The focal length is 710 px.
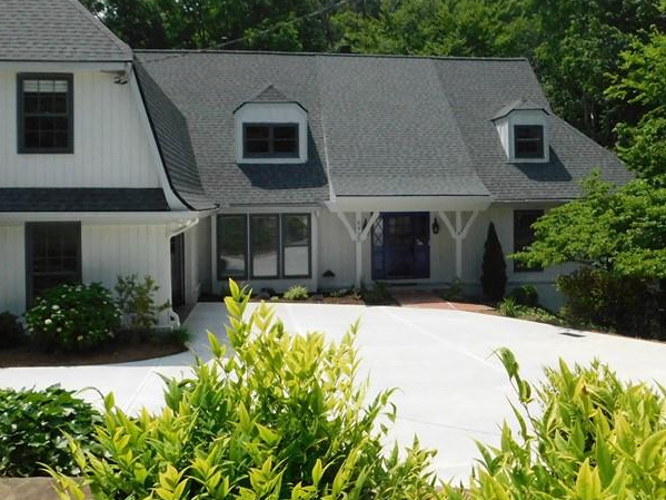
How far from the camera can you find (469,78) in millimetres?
23187

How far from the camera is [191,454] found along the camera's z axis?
3084mm

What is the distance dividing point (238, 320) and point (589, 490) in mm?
1956

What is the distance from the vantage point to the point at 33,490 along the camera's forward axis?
181 inches

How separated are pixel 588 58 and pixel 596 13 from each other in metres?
2.69

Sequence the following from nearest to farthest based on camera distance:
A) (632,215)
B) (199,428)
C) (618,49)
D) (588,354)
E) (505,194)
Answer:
(199,428) < (588,354) < (632,215) < (505,194) < (618,49)

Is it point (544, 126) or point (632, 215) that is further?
point (544, 126)

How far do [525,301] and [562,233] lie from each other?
9.53 feet

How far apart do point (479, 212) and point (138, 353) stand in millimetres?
10617

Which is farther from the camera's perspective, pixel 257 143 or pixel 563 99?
pixel 563 99

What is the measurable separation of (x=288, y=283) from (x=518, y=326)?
716cm

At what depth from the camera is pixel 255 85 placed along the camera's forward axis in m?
22.2

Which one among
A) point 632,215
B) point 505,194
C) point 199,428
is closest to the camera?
point 199,428

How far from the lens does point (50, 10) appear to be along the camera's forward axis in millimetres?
14046

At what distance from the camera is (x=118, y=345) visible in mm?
12844

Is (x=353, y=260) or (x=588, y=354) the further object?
(x=353, y=260)

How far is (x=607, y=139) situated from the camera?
34579mm

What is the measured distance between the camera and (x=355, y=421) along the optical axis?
3279 mm

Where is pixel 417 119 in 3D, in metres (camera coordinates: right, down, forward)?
(2.57, -3.96, 21.40)

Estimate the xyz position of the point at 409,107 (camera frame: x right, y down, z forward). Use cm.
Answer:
(238, -441, 2180)

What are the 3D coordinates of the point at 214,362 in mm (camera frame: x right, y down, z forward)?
(-575, 542, 3565)

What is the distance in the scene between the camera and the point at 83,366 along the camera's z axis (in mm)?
11666

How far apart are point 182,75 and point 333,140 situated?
5.43m
